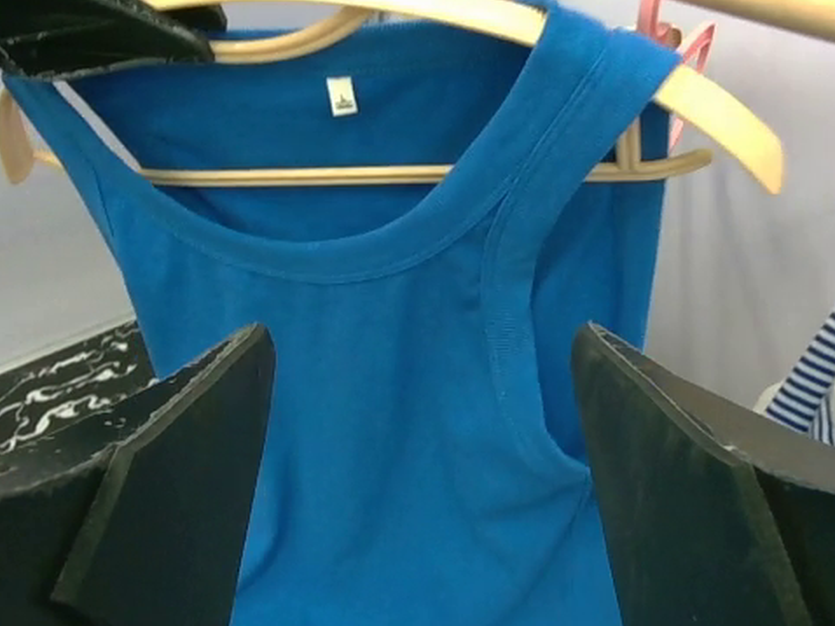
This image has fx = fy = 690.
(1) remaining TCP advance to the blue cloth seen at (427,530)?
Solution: 5.3 cm.
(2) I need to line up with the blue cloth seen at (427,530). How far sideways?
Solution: 0.4 cm right.
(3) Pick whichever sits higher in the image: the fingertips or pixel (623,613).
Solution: The fingertips.
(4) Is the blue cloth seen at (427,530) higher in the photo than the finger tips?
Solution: No.
